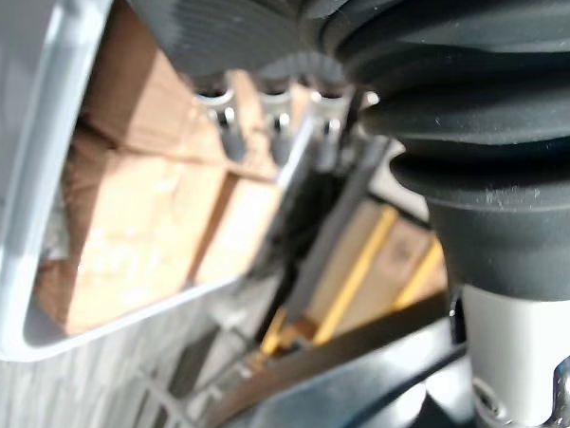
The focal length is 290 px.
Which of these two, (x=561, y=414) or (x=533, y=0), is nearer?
(x=533, y=0)

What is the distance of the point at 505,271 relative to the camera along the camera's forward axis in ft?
0.189

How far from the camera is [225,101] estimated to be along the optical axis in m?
0.146

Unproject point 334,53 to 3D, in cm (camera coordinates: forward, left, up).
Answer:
(7.2, -1.2, 4.0)

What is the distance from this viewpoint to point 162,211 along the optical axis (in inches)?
14.05

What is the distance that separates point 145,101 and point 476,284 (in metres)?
0.280

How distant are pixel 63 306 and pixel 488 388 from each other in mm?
384

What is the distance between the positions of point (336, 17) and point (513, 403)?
109 mm

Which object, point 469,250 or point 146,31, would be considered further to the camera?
point 146,31

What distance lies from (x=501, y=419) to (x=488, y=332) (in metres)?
0.040

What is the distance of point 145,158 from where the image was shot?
0.967 ft

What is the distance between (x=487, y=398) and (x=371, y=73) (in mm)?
96

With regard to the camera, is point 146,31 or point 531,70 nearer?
point 531,70

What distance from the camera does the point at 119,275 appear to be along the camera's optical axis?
354 millimetres

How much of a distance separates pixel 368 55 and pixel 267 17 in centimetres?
3.6

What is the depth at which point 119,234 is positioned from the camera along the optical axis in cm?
32.1

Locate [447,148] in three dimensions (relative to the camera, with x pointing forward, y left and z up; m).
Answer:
(0.061, -0.034, 0.014)

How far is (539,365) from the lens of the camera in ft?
0.230

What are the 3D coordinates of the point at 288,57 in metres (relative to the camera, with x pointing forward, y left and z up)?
(0.103, -0.001, 0.055)

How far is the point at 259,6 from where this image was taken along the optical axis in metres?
0.078

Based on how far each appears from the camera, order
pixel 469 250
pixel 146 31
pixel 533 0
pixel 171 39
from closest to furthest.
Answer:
pixel 533 0 → pixel 469 250 → pixel 171 39 → pixel 146 31

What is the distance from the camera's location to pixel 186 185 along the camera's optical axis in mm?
366

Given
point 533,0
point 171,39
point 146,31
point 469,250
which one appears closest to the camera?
point 533,0
